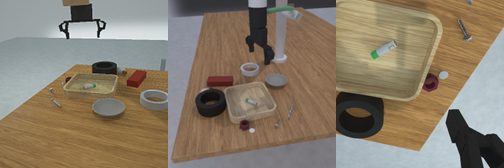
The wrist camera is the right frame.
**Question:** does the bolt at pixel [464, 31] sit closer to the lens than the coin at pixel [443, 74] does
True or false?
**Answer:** True.

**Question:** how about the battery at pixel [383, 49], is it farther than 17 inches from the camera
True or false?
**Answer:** False.

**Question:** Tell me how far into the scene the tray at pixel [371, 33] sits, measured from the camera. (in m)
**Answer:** About 0.312 meters.

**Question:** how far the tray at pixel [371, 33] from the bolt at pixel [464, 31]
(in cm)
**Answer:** About 16.3 centimeters.

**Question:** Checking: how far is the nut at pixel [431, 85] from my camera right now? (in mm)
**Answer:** About 393 millimeters.

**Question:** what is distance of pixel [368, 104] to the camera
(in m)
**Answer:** About 0.347 meters.

